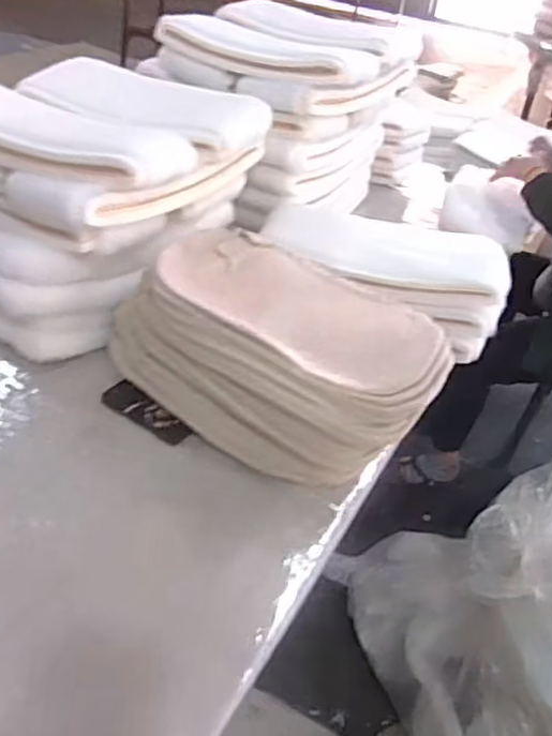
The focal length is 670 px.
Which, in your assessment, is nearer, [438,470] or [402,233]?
[402,233]

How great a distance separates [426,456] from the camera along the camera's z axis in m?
2.09

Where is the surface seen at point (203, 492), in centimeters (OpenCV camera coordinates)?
(-10.9, 18.5, 100.7)

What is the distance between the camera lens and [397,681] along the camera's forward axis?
145.6cm

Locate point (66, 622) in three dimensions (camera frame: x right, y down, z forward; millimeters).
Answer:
(-257, 312, 829)

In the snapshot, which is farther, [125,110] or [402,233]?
[402,233]

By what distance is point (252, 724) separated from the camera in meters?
1.39

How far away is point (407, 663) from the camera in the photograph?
4.674 feet

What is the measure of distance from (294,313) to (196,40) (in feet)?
2.43

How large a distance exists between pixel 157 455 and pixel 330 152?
0.81 metres

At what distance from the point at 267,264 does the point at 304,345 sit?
22.5cm

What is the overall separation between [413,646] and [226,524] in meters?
0.66

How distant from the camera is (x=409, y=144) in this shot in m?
1.91

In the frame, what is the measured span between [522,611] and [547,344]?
920 millimetres

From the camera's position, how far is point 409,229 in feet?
4.58

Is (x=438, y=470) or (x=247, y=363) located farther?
(x=438, y=470)

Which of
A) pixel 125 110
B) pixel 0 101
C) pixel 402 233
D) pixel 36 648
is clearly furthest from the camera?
pixel 402 233

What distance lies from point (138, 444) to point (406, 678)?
80.9 cm

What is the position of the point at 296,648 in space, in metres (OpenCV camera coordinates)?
(0.046, 0.624, 1.505)

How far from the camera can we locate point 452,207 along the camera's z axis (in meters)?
1.79

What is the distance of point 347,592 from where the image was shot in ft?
5.24

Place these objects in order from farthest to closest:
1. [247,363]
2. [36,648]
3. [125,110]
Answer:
[125,110]
[247,363]
[36,648]

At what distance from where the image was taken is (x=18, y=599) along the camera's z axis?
2.780 feet
